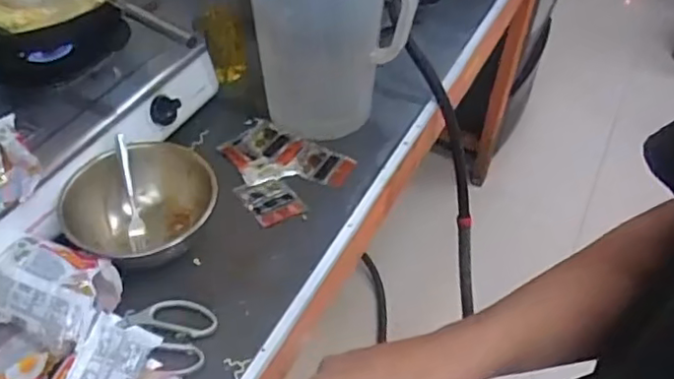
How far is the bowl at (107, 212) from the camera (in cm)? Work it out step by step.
Endpoints: (57, 205), (215, 205)
True size ≈ 20.4 cm
Apparent size = 215 − 57 = 158 px
Focal length ≈ 630 px
Distance = focal length × true size / apparent size = 630 × 20.4 / 158 = 81.3 cm
